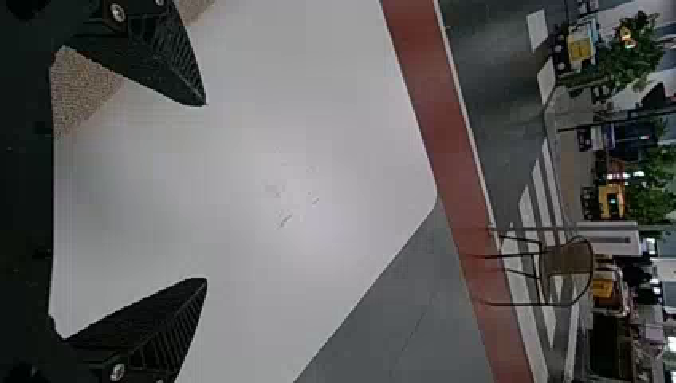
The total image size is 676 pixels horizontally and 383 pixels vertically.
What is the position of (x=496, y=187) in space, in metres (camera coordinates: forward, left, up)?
(3.539, -1.573, 0.026)

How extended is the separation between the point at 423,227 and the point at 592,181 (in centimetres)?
985.9

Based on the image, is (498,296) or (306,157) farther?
(498,296)

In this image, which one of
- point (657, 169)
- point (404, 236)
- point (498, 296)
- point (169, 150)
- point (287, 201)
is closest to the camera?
point (169, 150)

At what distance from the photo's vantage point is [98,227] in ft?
0.728

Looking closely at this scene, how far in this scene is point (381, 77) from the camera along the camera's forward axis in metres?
0.501

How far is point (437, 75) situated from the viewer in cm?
263.8

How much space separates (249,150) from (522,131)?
503.9 cm

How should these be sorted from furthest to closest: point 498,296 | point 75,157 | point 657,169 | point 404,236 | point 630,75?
1. point 657,169
2. point 630,75
3. point 498,296
4. point 404,236
5. point 75,157

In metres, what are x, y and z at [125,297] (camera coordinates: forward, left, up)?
(0.230, 0.146, -0.072)

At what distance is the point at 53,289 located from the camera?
20.2 centimetres

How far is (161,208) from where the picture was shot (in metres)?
0.253

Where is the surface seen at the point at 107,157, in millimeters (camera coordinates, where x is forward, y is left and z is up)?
(229, 157, 22)

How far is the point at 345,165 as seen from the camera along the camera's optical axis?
1.375 ft

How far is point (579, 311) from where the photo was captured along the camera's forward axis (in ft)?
21.923

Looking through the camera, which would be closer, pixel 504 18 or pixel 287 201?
pixel 287 201

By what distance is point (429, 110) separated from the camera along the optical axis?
2.479m

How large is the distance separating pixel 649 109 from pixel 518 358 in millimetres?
4249

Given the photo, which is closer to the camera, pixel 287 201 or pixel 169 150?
pixel 169 150

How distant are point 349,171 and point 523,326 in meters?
4.198

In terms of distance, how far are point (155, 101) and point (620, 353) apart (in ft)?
33.216

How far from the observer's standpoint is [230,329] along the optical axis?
0.285m

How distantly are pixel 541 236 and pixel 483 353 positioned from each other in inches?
100.65
